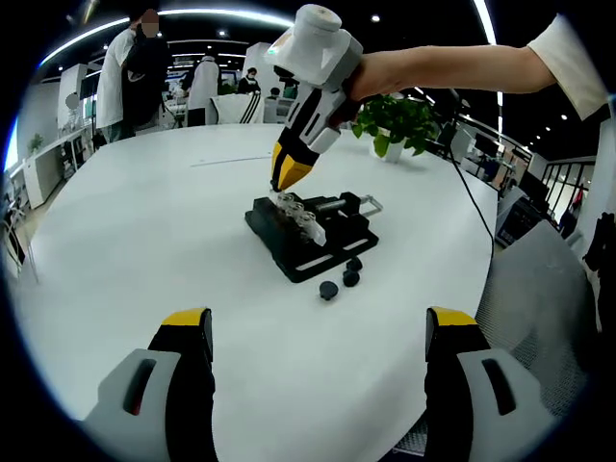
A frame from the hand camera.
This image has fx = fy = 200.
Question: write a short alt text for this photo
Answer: a hand-held gripper with yellow tips reaches over a black device on a white table, with a leafy plant behind it.

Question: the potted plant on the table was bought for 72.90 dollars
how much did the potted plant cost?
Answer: the potted plant cost 72.90 dollars.

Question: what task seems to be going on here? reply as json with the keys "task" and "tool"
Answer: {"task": "handling or assembling parts on a black fixture", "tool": "hand-held gripper"}

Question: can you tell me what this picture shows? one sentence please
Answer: it's a wide-angle view of a white table in a busy indoor space, where someone's arm holds a grey and black gripper over a black fixture with a few small dark round pieces beside it.

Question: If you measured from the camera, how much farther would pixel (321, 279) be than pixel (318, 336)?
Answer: 2.4 inches.

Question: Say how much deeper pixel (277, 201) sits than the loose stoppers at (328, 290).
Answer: 2.3 inches.

